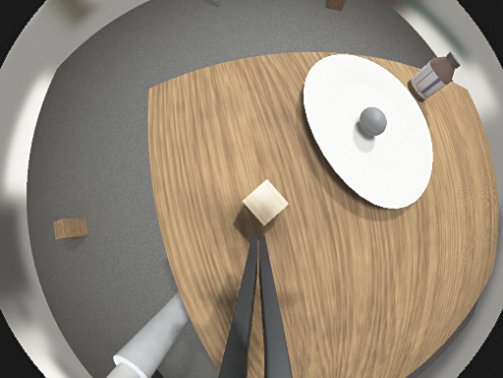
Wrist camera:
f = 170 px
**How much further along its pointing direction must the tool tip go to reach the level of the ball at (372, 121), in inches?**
About 3.7 inches along the axis.

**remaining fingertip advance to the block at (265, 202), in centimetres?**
Around 4.5 centimetres forward.

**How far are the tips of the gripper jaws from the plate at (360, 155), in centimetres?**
17.6 centimetres away.

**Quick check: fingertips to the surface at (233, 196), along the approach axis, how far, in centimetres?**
About 7.5 centimetres along the axis.

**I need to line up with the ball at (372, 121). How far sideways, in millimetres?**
Just about 140 millimetres right.

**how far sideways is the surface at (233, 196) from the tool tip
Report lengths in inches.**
Close to 1.1 inches left.

